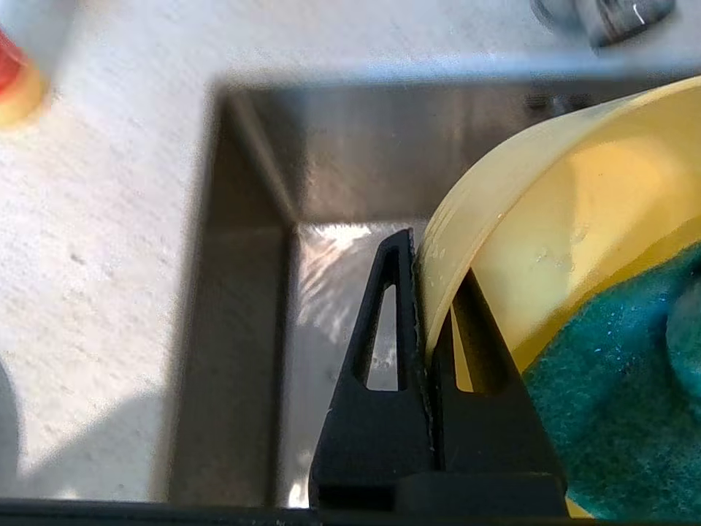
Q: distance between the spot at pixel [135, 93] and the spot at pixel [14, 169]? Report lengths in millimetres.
My estimate is 92 mm.
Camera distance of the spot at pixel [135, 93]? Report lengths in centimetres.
I'd say 33.6 cm.
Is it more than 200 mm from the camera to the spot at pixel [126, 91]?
Yep
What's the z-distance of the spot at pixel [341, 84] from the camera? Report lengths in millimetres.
Around 336 mm.
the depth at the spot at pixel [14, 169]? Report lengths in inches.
Its depth is about 12.4 in.
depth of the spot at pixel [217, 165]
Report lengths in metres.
Maybe 0.326 m.
